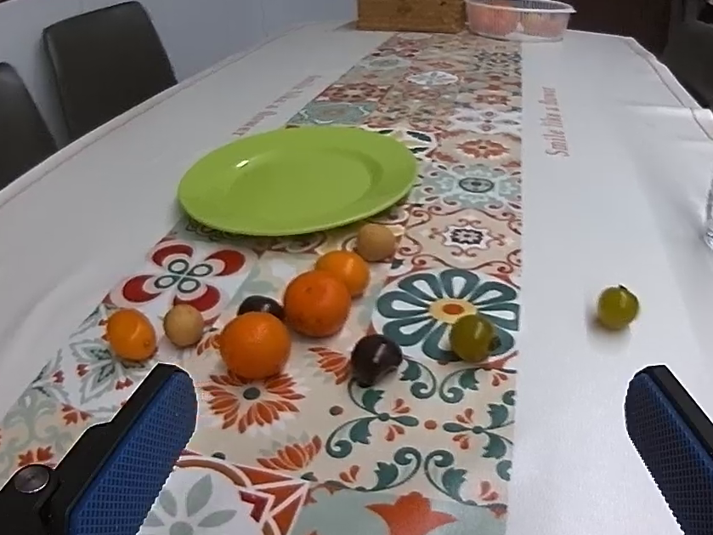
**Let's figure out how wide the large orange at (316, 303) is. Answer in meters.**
My estimate is 0.040 meters.

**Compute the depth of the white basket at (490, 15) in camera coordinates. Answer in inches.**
Somewhere near 43.7 inches.

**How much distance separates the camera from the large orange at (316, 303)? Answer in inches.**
I'd estimate 11.7 inches.

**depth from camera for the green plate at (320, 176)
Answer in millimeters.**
It's 492 millimeters away.

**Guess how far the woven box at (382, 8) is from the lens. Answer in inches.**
The camera is 46.7 inches from the woven box at (382, 8).

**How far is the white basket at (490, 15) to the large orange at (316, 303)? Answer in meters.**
Roughly 0.979 meters.

